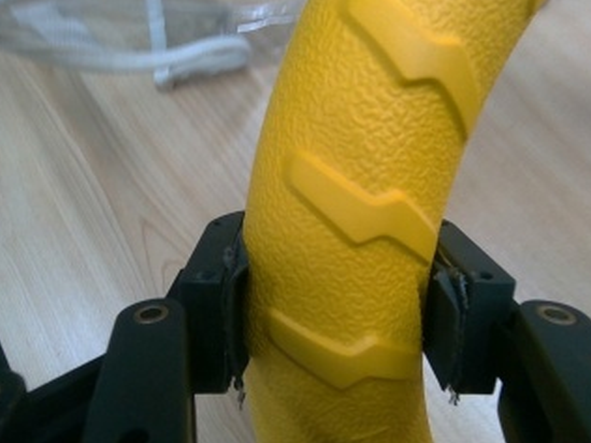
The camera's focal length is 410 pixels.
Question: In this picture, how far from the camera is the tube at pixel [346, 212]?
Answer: 70 millimetres

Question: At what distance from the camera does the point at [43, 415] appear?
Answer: 60 millimetres

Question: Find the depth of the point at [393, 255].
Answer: 73 millimetres

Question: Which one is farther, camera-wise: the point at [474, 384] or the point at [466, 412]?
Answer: The point at [466, 412]

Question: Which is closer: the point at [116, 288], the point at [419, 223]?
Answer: The point at [419, 223]

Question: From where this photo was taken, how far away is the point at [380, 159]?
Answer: 68 millimetres

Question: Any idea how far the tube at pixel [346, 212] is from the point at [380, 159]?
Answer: 10 millimetres

